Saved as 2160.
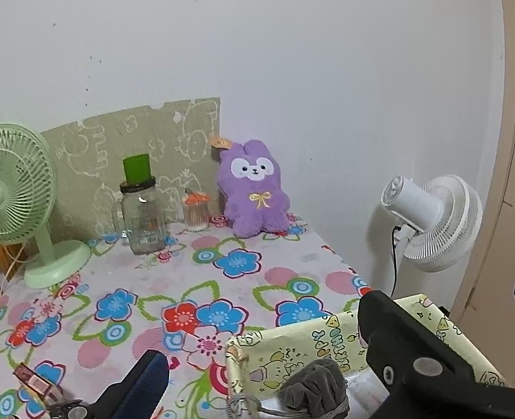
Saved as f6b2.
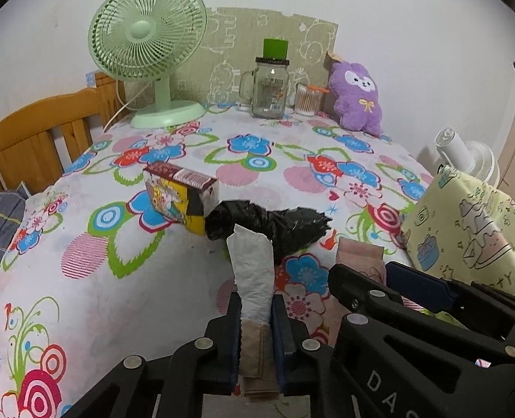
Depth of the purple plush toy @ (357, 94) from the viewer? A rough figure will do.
19 inches.

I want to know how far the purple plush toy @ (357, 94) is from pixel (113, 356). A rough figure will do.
25 inches.

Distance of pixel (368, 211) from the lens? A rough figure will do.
10 inches.

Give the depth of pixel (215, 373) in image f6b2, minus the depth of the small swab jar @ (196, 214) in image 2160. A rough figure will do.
-22 inches.

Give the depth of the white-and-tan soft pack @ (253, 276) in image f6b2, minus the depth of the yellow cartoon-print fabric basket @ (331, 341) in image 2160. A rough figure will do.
-4 inches.

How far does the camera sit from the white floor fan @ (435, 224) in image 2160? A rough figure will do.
26 inches.

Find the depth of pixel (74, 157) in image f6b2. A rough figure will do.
22 inches.

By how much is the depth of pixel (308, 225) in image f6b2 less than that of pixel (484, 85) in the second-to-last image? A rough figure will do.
24 inches.

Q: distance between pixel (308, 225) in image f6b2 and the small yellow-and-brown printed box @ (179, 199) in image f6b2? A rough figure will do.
4 inches.

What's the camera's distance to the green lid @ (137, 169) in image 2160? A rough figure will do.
20 inches.

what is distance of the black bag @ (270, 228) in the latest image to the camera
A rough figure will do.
7 inches.

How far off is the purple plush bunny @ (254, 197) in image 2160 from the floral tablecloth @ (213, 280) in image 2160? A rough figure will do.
8 inches.

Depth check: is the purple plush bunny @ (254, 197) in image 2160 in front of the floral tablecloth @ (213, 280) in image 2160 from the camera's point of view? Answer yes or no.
No.

